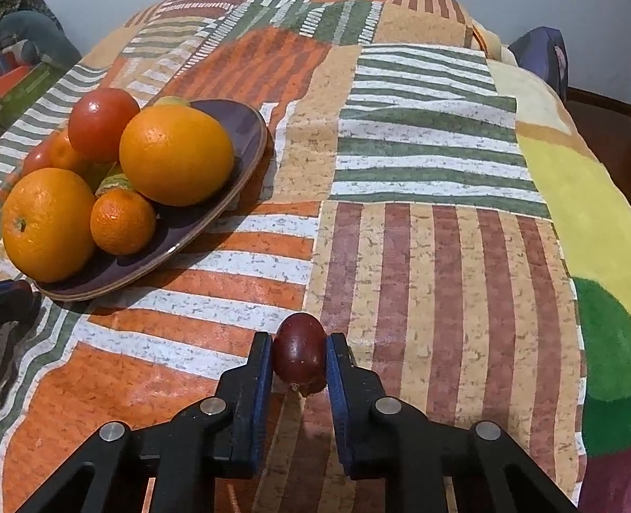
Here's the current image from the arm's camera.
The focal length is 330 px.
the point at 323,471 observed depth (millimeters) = 97
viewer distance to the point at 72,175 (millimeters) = 141
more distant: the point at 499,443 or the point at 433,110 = point at 433,110
